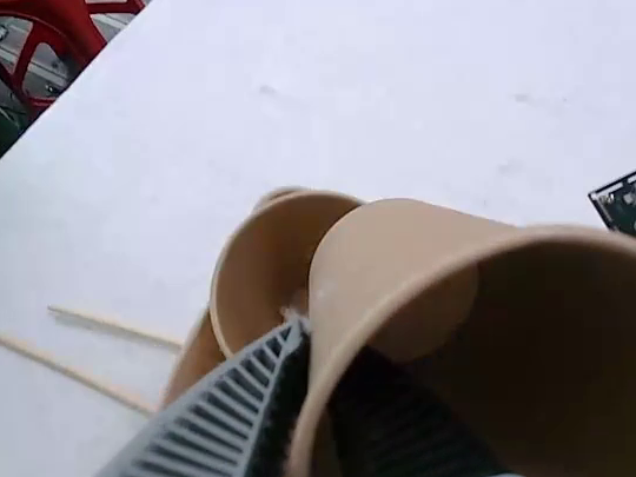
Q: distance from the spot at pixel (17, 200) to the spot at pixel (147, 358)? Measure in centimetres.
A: roughly 15.2 centimetres
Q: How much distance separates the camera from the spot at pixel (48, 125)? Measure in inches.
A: roughly 15.6 inches
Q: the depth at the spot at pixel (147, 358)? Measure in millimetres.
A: roughly 337 millimetres
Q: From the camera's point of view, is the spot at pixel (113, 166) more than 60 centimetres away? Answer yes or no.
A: no
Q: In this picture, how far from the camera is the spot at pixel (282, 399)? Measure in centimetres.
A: roughly 10.9 centimetres
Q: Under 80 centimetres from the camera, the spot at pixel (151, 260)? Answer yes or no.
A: yes
